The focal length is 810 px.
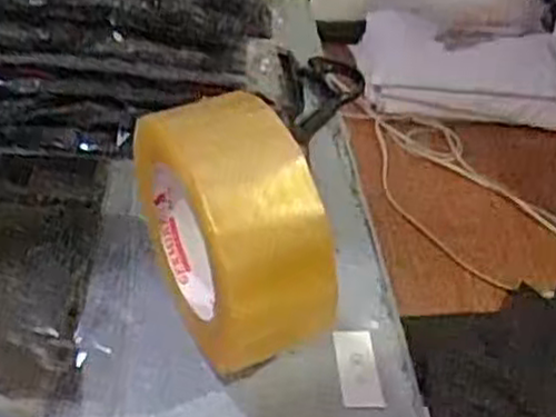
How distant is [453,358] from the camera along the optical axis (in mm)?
1206

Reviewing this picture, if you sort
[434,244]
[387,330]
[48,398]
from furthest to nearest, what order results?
[434,244] → [387,330] → [48,398]

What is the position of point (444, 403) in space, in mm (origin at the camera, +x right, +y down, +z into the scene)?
(232, 272, 1127)

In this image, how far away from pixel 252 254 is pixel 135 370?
4.55 inches

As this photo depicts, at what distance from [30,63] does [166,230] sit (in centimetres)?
16.4

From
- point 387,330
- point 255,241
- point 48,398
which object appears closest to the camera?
point 255,241

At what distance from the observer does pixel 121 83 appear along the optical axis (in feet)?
1.732

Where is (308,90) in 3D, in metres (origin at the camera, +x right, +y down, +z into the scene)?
(0.022, -0.086, 0.593)

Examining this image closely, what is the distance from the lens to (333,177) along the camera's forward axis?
1.746 feet

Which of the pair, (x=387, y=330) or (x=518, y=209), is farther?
(x=518, y=209)

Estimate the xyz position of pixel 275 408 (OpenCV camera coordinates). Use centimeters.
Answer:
(-0.1, 9.8, 40.1)

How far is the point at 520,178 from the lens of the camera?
1691 mm

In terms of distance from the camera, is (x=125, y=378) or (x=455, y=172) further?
(x=455, y=172)

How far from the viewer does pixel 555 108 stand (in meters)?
1.730

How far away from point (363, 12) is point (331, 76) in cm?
144.2

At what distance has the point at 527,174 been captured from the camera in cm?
171.4

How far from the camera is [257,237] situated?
13.27 inches

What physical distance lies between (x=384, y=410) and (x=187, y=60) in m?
0.256

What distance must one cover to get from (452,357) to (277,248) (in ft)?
3.030

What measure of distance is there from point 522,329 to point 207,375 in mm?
976

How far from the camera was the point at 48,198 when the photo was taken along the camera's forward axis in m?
0.487

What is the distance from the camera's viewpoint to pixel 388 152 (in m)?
1.683

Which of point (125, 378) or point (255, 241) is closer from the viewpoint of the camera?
point (255, 241)
